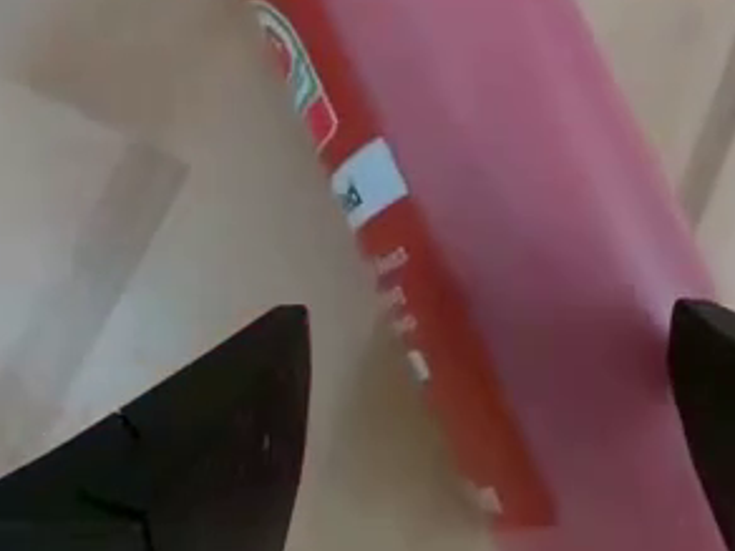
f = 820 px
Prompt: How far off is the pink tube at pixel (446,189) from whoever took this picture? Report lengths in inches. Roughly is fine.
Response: Approximately 5 inches

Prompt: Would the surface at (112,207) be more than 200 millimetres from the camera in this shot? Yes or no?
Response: No

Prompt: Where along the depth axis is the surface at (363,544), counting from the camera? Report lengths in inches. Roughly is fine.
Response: Approximately 6 inches

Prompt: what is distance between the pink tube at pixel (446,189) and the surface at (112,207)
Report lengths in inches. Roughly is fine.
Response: Approximately 3 inches

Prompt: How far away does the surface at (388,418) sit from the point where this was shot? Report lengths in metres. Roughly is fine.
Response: Approximately 0.16 metres

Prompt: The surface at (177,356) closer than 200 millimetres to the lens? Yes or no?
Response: Yes

